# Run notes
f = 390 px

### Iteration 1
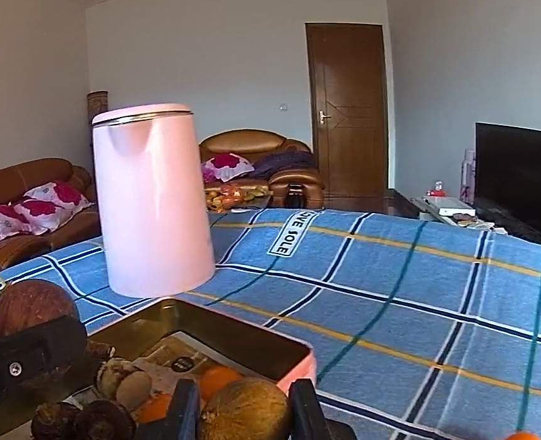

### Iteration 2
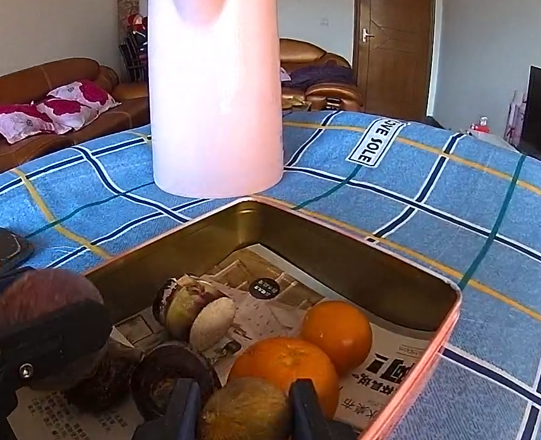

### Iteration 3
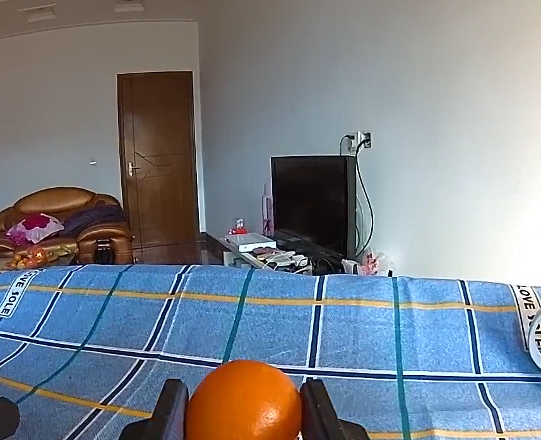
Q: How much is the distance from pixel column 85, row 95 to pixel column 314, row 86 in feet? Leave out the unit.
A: 9.7
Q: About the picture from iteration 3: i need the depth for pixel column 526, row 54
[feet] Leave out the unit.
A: 3.0
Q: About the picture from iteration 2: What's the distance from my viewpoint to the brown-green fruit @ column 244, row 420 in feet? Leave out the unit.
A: 0.3
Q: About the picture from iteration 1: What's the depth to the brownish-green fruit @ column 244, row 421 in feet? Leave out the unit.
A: 0.3
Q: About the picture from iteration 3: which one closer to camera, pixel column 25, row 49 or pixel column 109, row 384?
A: pixel column 109, row 384
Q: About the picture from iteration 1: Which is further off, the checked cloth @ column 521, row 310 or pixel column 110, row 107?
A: pixel column 110, row 107
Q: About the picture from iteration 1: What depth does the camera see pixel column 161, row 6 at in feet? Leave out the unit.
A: 13.0
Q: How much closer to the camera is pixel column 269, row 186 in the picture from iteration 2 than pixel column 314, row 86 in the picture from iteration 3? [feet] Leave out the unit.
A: 5.6
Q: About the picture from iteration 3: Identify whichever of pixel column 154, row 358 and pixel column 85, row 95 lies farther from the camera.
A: pixel column 85, row 95
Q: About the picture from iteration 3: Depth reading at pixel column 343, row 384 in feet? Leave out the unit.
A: 1.0
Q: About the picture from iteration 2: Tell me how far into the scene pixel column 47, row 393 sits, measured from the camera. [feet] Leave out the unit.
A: 0.5
